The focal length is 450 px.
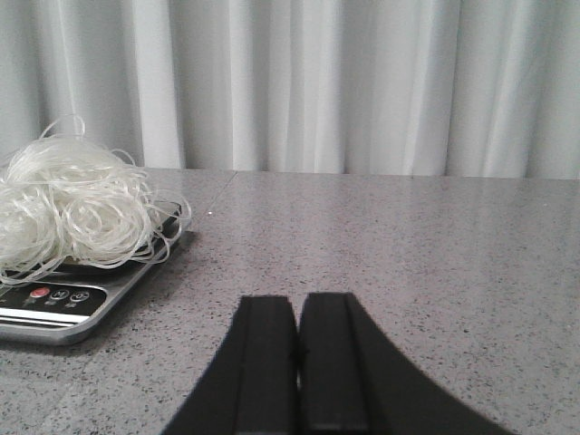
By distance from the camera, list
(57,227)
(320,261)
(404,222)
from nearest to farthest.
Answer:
1. (57,227)
2. (320,261)
3. (404,222)

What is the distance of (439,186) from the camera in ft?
2.078

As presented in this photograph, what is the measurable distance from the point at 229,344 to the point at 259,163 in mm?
659

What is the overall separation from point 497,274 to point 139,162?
58.6 cm

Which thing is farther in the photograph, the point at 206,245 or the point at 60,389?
the point at 206,245

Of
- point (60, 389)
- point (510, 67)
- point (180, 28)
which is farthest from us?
point (180, 28)

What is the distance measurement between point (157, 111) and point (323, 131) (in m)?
0.266

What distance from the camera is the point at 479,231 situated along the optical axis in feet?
1.561

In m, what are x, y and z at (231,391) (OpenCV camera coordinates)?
(-0.009, 0.029, 0.072)

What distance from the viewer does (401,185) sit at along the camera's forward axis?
2.091 ft

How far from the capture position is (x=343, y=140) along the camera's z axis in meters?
0.696

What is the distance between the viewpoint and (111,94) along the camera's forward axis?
0.730m

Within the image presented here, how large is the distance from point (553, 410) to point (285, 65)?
1.868 ft

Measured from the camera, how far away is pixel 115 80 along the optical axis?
727 mm

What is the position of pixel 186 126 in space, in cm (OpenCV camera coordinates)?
(-16.5, -13.1, 72.9)

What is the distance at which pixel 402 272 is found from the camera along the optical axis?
0.388 metres

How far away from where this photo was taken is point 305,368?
0.266 feet

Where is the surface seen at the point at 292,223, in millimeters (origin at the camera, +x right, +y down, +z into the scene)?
(6, 18, 496)

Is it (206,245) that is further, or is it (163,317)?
(206,245)

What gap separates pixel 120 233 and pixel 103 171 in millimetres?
58

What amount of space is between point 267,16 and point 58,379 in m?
0.564

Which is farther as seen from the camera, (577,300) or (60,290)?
(577,300)

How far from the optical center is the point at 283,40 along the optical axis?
67.3 centimetres
